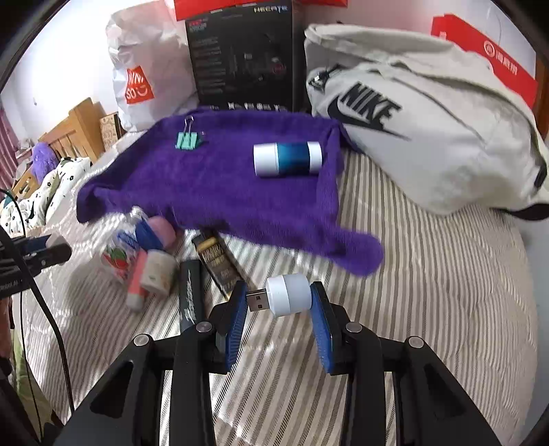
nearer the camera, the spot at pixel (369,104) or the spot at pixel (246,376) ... The spot at pixel (246,376).
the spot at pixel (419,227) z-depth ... 197mm.
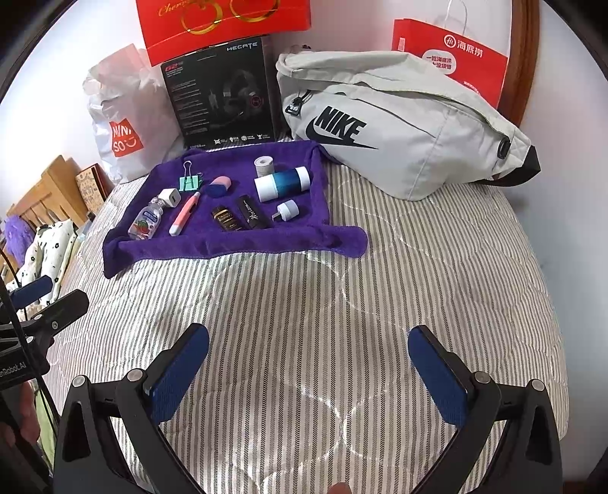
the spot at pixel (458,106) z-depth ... 184mm.
